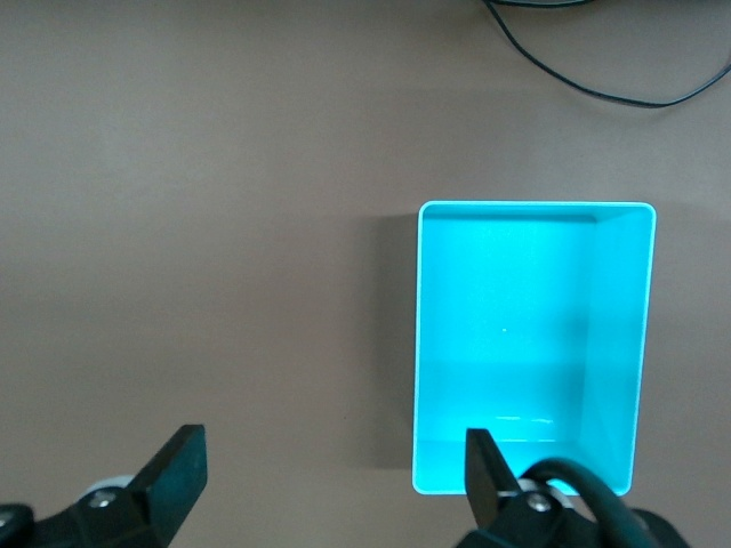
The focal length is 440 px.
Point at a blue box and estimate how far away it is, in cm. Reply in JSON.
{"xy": [533, 288], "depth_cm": 55.5}
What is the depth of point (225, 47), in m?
0.523
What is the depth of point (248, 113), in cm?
53.3
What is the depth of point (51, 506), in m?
0.600
